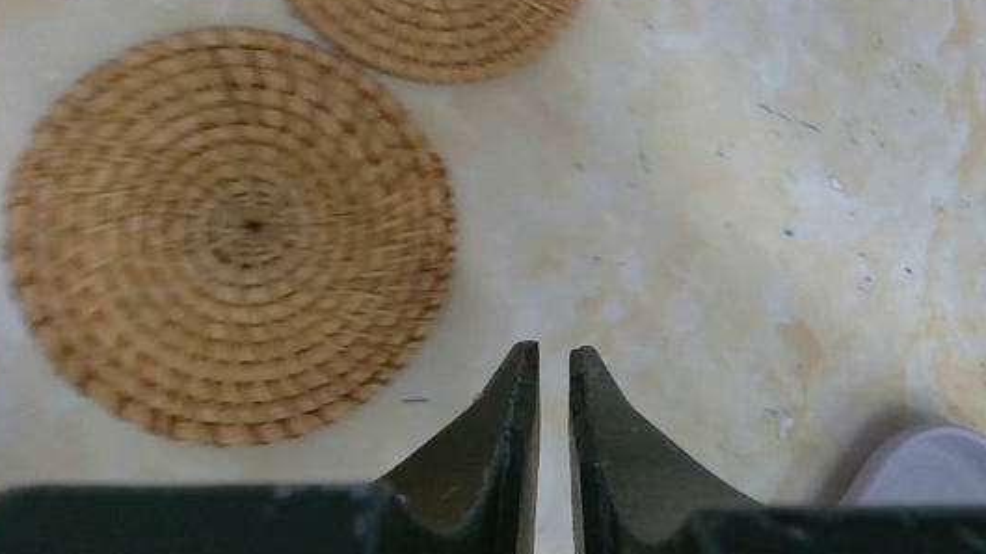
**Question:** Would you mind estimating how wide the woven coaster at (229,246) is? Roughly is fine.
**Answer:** roughly 11 cm

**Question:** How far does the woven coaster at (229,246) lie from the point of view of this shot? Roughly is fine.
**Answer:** roughly 18 cm

